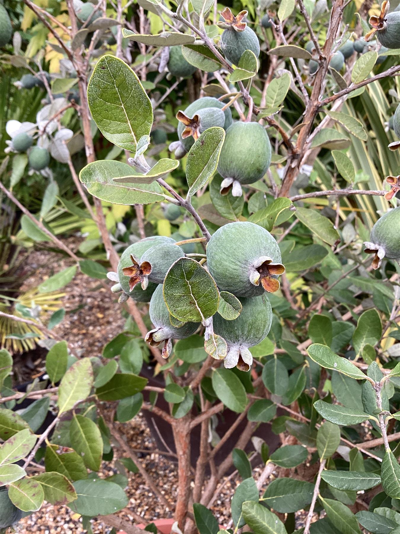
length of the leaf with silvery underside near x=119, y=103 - 5.8 cm
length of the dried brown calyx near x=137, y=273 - 2.3 cm
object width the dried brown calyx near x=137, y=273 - 1.6 cm
